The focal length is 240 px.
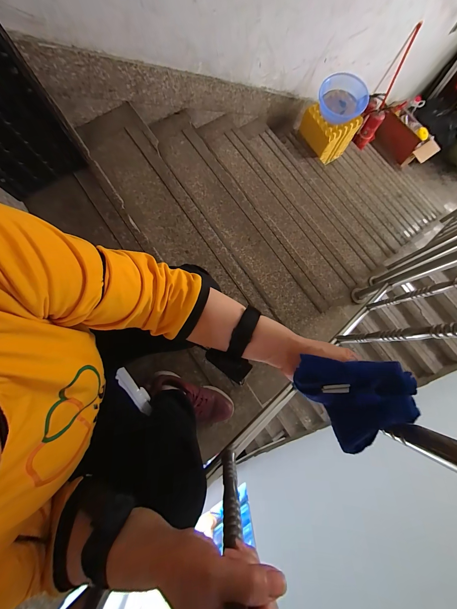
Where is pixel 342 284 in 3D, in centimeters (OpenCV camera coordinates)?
(65.8, -11.7, 140.4)

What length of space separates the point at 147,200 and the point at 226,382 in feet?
2.80

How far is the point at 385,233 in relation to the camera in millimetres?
2002

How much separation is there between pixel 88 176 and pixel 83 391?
3.088 ft

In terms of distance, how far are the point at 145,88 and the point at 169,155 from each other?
0.30 m

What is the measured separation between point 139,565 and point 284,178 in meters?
1.99

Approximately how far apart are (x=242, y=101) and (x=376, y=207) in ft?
4.82

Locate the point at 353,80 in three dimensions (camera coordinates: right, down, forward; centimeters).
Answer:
(98.8, -177.6, 192.6)

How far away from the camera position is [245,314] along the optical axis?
0.33m

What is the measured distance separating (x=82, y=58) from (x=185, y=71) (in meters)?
0.51

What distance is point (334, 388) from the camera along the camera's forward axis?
0.891ft

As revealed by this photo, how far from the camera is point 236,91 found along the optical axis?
154.6 centimetres

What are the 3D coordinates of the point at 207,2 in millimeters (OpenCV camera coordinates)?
(-94, -1333, 1072)

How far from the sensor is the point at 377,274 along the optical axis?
1596mm

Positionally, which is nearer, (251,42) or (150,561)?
(150,561)

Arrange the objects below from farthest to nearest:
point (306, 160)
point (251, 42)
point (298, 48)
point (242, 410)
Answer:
point (306, 160) > point (298, 48) > point (251, 42) > point (242, 410)

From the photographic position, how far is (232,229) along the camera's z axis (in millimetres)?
1258

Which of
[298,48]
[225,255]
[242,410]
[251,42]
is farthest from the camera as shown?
[298,48]

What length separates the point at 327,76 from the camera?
1934 millimetres

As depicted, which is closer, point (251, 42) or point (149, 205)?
point (149, 205)

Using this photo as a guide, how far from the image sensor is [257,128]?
1.85m

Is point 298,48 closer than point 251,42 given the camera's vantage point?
No

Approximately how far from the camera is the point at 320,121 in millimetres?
1903
